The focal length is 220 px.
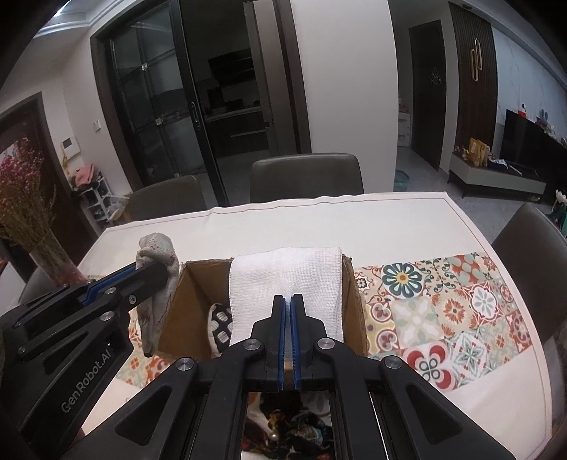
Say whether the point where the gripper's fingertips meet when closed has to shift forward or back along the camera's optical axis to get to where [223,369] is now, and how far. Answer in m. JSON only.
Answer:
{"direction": "back", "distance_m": 0.065}

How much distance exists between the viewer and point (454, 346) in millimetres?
272

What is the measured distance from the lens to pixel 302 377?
0.221 feet

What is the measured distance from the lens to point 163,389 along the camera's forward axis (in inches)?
2.08

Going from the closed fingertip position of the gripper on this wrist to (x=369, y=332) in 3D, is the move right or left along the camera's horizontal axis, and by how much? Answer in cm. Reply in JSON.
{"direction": "right", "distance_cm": 14.1}

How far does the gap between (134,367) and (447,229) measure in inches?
32.93

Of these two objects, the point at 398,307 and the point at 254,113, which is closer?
the point at 398,307

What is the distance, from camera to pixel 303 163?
68.0 cm

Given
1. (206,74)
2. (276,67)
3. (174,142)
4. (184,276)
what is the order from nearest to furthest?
(184,276), (276,67), (174,142), (206,74)

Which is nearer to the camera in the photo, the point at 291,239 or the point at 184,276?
the point at 184,276

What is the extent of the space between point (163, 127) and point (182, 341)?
1.725 metres

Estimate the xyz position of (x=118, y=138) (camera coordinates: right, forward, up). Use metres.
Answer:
(-1.432, 1.277, 0.900)

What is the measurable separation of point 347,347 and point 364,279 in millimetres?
375

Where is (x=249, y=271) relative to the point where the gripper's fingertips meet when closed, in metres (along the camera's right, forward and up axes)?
(-0.027, 0.021, 0.018)

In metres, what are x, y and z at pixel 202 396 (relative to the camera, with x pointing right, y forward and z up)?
(-0.031, 0.062, -0.056)

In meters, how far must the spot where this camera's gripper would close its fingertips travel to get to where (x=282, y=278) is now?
0.019

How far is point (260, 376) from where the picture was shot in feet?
0.222

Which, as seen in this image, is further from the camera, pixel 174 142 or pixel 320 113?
pixel 174 142

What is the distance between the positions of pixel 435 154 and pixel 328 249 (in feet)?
10.340

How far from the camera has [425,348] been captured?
289 mm

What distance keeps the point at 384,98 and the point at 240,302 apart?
1.462 m

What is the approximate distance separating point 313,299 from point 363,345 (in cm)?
9.4

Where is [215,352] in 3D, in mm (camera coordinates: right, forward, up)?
(-106, 286, -162)

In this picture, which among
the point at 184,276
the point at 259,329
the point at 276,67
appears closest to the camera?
the point at 259,329

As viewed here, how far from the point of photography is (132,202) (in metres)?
0.747

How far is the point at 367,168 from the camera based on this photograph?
1406 millimetres

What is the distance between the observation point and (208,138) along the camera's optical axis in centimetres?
142.7
